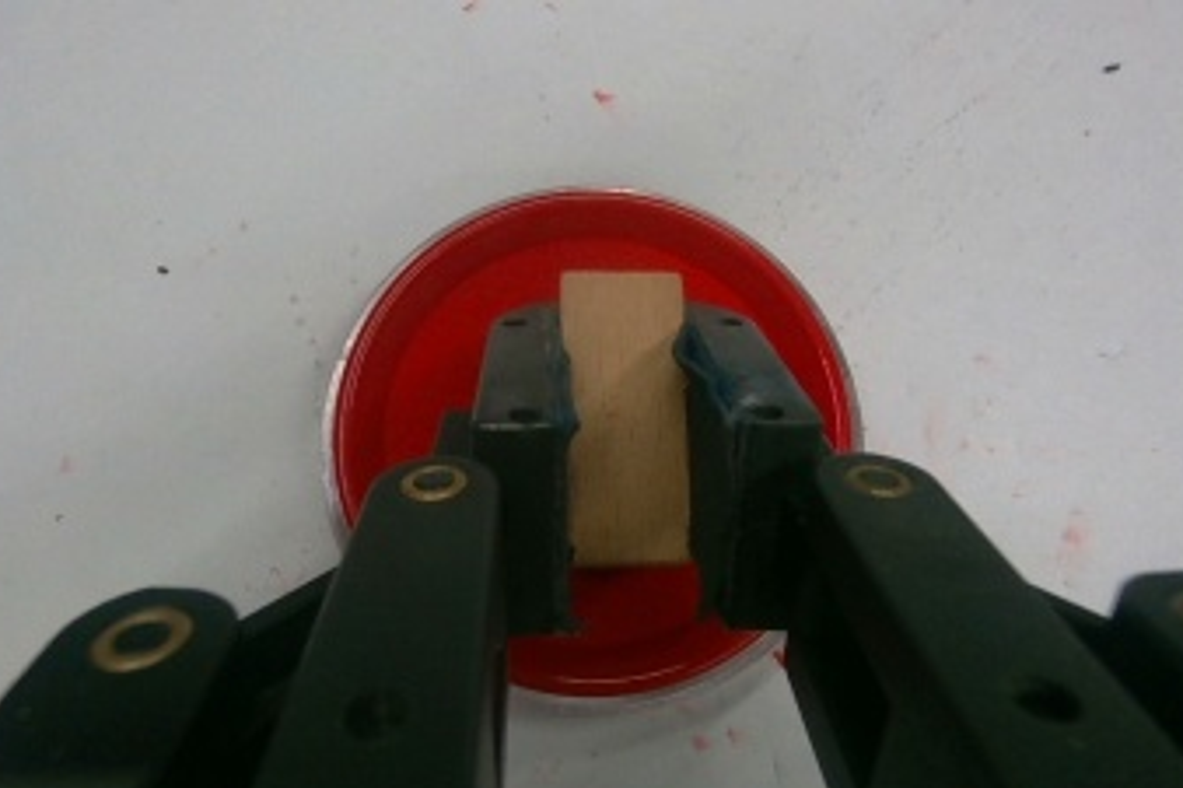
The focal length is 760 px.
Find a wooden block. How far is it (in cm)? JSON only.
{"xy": [621, 306], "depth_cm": 10.2}
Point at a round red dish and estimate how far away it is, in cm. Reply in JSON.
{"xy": [488, 271], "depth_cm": 12.1}
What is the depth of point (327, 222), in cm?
13.6
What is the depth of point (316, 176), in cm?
13.8
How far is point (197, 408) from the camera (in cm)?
12.8
